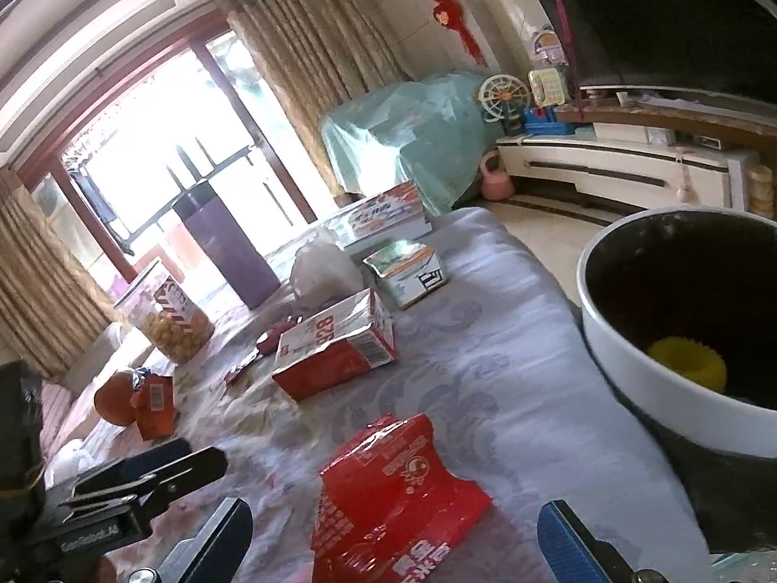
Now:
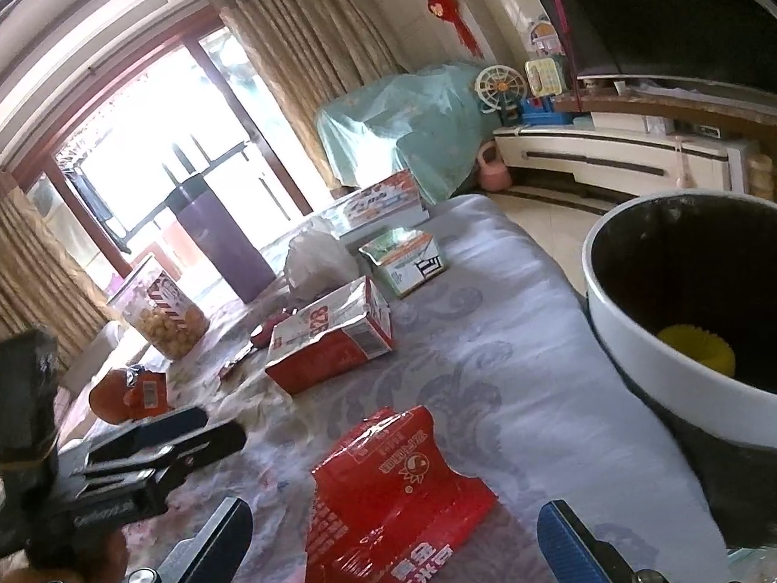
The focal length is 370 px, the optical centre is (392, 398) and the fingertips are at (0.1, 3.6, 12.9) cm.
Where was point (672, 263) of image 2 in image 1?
[665, 278]
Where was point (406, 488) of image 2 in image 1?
[407, 489]
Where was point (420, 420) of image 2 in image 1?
[421, 426]
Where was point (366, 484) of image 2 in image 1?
[370, 485]
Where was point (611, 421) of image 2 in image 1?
[600, 429]
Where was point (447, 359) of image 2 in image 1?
[447, 369]
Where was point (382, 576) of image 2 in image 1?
[384, 571]
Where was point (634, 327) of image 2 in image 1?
[622, 343]
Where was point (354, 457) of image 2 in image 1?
[359, 460]
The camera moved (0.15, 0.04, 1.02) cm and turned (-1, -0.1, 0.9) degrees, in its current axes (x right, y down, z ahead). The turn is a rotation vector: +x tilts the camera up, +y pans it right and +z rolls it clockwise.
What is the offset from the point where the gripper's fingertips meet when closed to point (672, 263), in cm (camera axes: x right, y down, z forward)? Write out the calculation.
Match in image 1: (665, 278)
Lens distortion: too large to triangulate
Depth by eye ~ 18.3 cm
Right of the camera ~ 18.8 cm
Down from the camera ~ -9.0 cm
Offset = (right, down, depth) - fingertips = (18.8, -9.0, 18.3) - (0.1, 3.6, 12.9) = (18.7, -12.6, 5.4) cm
Between the fingers? no
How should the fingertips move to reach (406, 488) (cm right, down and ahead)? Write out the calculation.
Match in image 1: (407, 489)
Lens distortion: small
Without the rotation = (407, 489) rotated by (1, 0.1, -0.9) degrees = (409, 482)
Parallax in y = 482 - 488 = -6 px, too small to triangulate
Depth by eye ~ 11.9 cm
Right of the camera = (x - centre x) * depth / focal length = (406 - 392) * 11.9 / 370 = 0.5 cm
Down from the camera = (y - centre y) * depth / focal length = (488 - 398) * 11.9 / 370 = 2.9 cm
Offset = (right, down, depth) - fingertips = (0.5, 2.9, 11.9) - (0.1, 3.6, 12.9) = (0.4, -0.7, -1.0) cm
Between the fingers? yes
